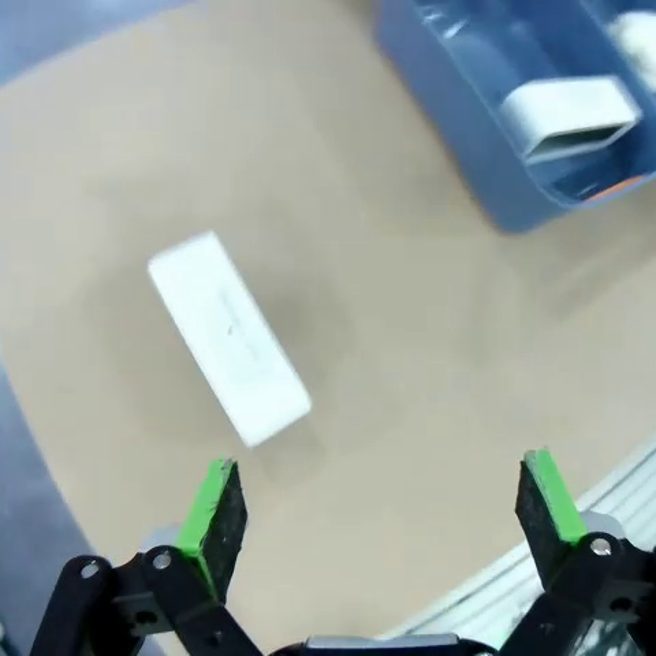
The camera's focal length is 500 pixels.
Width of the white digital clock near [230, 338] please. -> About 4.8 cm
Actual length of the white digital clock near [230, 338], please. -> About 13.1 cm
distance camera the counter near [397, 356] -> About 38.7 cm
